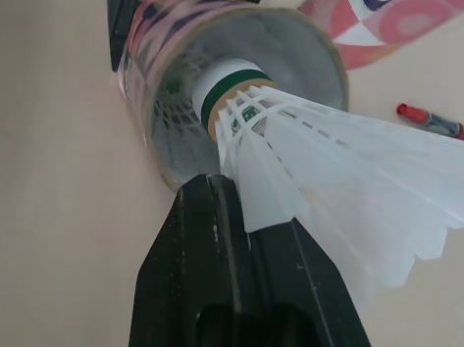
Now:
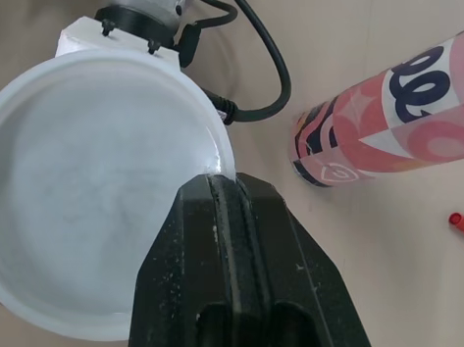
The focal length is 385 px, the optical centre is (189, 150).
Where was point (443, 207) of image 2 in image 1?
[391, 101]
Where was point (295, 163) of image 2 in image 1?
hidden
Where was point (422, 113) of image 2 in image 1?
out of view
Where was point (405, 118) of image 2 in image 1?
[374, 6]
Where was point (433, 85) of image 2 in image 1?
out of view
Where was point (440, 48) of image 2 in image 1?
out of view
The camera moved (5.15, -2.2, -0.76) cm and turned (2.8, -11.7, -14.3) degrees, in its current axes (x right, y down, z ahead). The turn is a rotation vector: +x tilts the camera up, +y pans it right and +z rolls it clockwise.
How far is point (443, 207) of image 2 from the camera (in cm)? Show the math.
Same point in image 1: (391, 101)
Lens distortion: small
With the camera's turn undone = (391, 101) rotated by (-2.8, 11.7, 14.3) degrees = (508, 184)
Parallax in x = 508 - 443 = 65 px
Pixels from centre = 508 - 189 = 319 px
Depth = (focal length * move right - pixels from centre * move ahead) / parallax = (385 * 5.15 - 319 * (-0.76)) / 65 = (1982.75 - (-242.44)) / 65 = 2225.19 / 65 = 34.2 cm
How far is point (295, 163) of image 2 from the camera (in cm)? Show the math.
Same point in image 1: hidden, so can't triangulate
Estimated depth ≈ 29.4 cm
